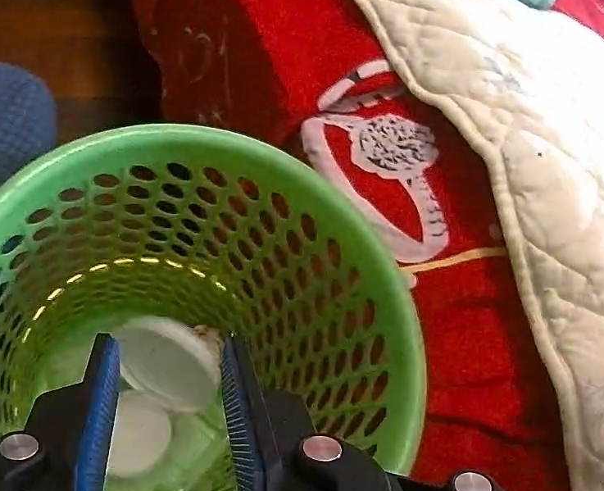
Depth of point (x=190, y=210) from the viewer in inches? A rough figure will do. Digits only.
13
Depth of point (x=296, y=364) from the viewer in inches? A rough figure will do. Digits only.
15
Depth of point (x=538, y=406) from the viewer in inches? A rough figure will do. Digits only.
11
